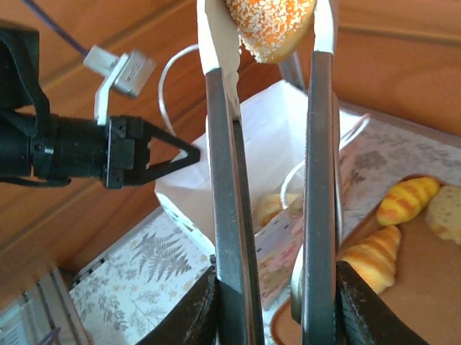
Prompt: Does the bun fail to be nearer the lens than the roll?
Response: No.

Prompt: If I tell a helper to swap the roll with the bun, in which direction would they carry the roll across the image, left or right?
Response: Left.

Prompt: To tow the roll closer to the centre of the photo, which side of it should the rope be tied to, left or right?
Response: Left.

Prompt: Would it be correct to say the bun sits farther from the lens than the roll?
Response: No.

